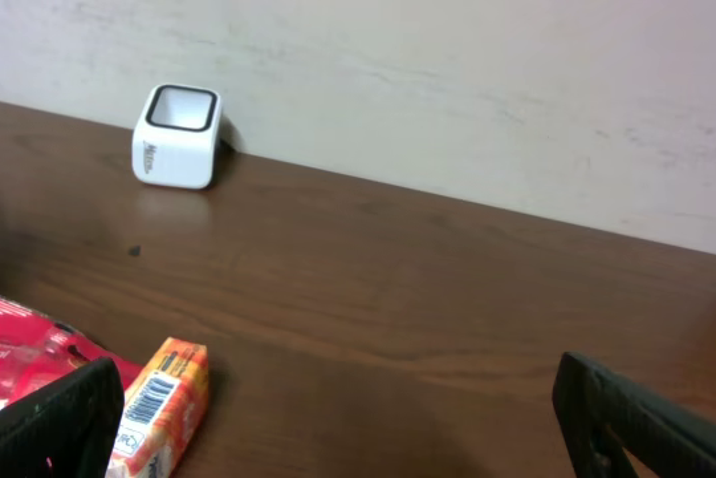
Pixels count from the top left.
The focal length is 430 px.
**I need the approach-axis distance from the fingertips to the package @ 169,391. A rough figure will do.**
~9 cm

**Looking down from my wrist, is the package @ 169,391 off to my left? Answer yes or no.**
yes

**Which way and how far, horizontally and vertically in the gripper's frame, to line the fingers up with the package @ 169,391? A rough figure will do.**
8 cm to the left, 9 cm down

